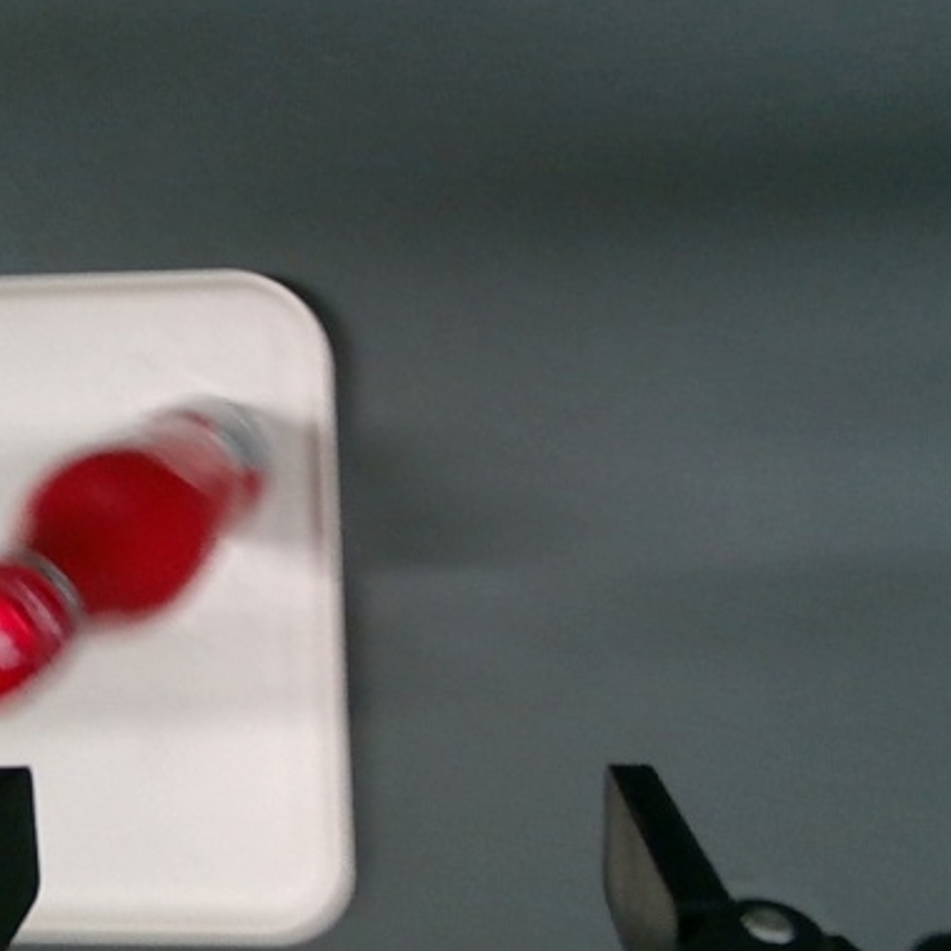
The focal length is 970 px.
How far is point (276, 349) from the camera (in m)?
0.355
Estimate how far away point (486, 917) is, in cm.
39.5
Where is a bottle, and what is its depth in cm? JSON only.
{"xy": [121, 526], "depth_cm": 24.0}
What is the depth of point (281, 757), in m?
0.384
